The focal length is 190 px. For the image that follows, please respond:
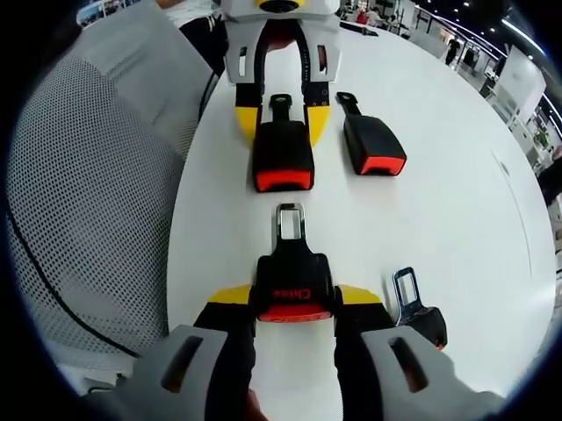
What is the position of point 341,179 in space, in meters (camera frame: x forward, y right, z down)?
(0.174, 0.053, -0.031)

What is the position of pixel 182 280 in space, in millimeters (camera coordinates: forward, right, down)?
(130, -87, 58)

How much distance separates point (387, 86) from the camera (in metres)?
0.278

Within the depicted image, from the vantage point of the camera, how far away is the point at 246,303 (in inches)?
3.35

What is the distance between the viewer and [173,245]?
0.143 m

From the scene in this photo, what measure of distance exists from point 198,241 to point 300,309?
10.0 centimetres

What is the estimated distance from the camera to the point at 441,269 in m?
0.131

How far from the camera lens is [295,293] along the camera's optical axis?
0.111m

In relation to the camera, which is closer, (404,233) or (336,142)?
(404,233)

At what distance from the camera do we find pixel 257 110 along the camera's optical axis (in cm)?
14.6

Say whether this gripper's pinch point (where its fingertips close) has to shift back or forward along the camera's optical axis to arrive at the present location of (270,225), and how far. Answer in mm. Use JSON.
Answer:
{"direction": "forward", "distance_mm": 28}

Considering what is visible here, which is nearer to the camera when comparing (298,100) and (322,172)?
(322,172)

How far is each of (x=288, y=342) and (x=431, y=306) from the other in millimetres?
133

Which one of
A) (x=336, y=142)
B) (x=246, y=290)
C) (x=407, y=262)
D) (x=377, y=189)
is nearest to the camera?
(x=246, y=290)

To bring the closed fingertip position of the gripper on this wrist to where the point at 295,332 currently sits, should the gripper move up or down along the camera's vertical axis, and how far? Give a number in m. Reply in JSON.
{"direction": "down", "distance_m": 0.027}

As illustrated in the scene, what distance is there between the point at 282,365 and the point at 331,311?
5.8 centimetres

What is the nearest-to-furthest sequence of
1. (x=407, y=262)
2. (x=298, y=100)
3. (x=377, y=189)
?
(x=407, y=262), (x=377, y=189), (x=298, y=100)

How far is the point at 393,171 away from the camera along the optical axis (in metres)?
0.164

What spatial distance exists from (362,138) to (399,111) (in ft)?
0.569

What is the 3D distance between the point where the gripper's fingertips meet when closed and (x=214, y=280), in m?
0.062

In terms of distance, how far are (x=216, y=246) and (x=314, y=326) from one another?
0.330 feet

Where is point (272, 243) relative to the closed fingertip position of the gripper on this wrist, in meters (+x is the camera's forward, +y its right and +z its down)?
(0.021, -0.015, -0.036)

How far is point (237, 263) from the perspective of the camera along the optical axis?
0.139 meters

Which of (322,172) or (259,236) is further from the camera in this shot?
(322,172)

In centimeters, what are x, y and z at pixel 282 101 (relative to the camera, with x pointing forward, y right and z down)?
(21.5, -0.6, -14.5)

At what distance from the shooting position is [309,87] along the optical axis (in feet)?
0.443

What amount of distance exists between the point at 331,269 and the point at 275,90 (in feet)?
0.867
